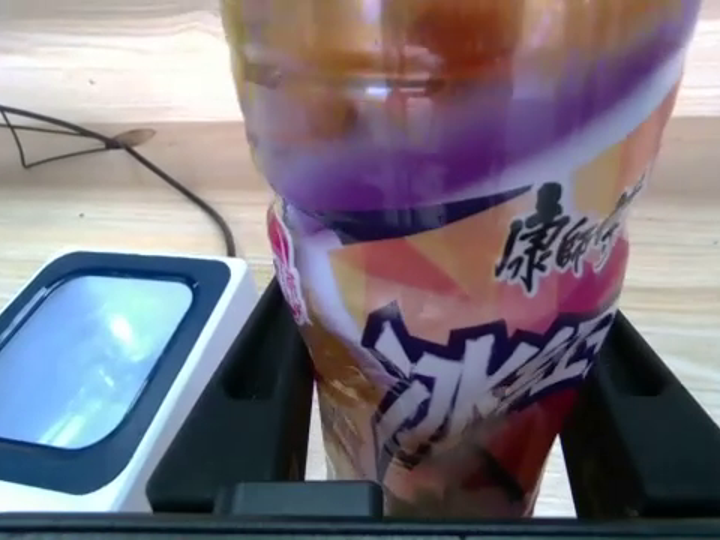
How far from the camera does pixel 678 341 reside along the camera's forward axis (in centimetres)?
22.2

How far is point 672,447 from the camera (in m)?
0.067

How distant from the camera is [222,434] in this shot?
0.076 m

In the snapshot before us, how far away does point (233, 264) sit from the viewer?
0.198 metres

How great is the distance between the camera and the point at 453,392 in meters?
0.072

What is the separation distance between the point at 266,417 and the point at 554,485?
146 millimetres

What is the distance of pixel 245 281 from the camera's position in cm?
19.4

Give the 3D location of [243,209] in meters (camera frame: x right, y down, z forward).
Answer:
(-0.084, -0.044, 0.365)

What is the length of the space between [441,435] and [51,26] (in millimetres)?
562

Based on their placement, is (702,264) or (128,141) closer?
(702,264)

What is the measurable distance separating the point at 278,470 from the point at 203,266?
0.458 feet

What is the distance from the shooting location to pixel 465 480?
3.39 inches

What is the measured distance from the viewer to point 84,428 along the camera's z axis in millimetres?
155

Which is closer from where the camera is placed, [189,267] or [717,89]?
[189,267]

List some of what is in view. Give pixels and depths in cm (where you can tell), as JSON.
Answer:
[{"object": "scanner", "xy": [63, 368], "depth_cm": 17.5}, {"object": "bottle", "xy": [461, 257]}]

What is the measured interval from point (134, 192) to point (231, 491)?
0.389 metres

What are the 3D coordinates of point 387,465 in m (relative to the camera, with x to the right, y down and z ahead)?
(0.005, 0.035, 0.088)

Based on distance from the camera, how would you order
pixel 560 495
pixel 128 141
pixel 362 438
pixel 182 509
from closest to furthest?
pixel 182 509
pixel 362 438
pixel 560 495
pixel 128 141
